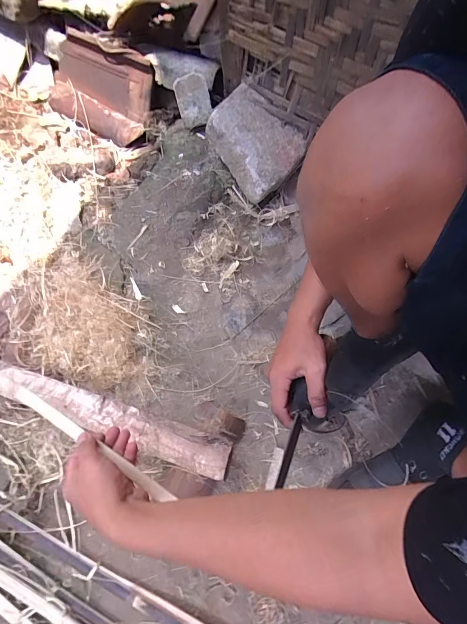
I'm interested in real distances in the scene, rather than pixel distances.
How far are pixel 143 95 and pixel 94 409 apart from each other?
2.460ft

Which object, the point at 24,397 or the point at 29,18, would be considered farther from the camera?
the point at 29,18

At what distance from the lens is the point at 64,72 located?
927 mm

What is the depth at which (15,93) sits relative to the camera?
3.213ft

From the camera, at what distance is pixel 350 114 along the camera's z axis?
22.5cm

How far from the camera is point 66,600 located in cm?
54.8

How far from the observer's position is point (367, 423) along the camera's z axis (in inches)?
24.98

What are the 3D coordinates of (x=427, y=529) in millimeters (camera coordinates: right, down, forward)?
(126, 141, 234)

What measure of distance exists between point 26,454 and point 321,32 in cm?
89.8

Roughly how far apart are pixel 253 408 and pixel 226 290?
0.238 metres

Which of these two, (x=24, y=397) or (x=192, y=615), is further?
(x=192, y=615)

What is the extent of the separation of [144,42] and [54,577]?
3.987ft

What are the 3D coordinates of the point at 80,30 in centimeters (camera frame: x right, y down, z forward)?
(-36.0, -66.0, 84.5)

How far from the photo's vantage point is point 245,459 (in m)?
0.613

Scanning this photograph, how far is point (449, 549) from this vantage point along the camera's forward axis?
8.44 inches

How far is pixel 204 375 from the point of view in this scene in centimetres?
66.6

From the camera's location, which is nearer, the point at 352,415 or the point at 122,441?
the point at 122,441

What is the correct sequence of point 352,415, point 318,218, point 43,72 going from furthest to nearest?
point 43,72 > point 352,415 > point 318,218

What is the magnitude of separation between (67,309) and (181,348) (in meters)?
0.224

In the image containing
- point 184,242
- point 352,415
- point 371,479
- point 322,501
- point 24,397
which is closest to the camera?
point 322,501

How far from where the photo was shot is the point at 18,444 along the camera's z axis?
652 mm

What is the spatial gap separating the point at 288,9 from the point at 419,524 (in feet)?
2.440

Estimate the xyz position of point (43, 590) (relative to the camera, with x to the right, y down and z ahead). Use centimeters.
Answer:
(-29.3, 42.9, 55.5)
